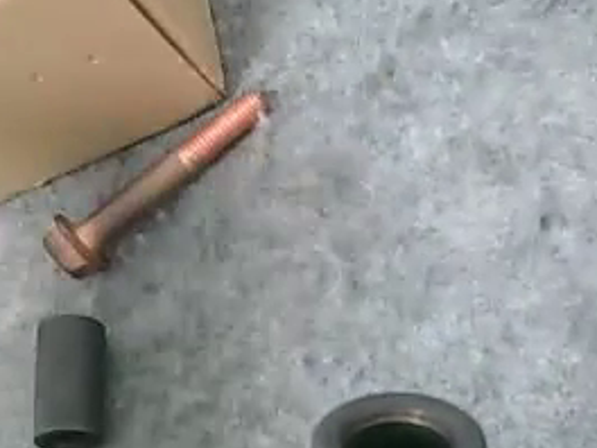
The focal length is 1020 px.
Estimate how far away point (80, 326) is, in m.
0.274
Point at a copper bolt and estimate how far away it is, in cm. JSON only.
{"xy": [82, 245], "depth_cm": 28.6}
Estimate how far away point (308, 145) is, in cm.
29.1
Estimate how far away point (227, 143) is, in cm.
29.6
